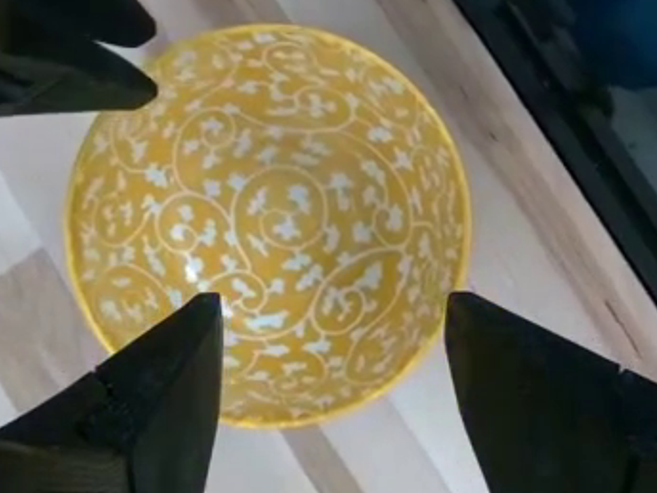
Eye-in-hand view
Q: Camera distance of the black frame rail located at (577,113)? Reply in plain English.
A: Estimated at 9 in.
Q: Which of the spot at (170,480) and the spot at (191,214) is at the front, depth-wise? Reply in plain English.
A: Closer: the spot at (170,480)
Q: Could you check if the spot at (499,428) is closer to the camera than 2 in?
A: No.
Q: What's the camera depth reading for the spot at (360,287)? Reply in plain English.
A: About 8 in from the camera.
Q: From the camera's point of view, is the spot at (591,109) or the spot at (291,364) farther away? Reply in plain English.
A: My answer is the spot at (591,109).
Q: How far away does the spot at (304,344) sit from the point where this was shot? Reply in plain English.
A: It's 8 in away.
